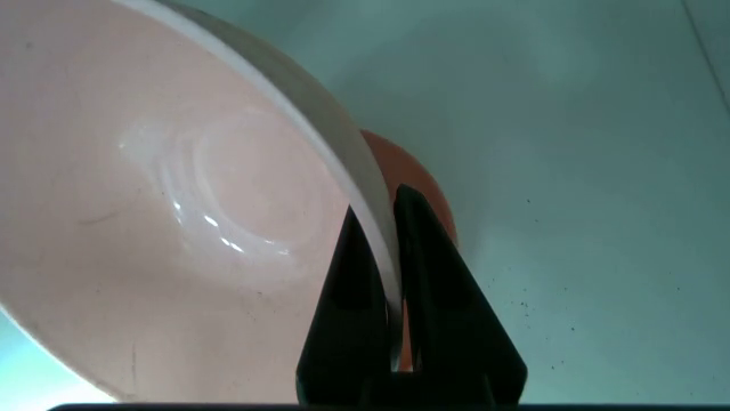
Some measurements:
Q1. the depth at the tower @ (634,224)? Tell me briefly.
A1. I can't see the tower here.

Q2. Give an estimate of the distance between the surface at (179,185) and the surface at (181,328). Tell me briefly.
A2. I get 0.060 m.

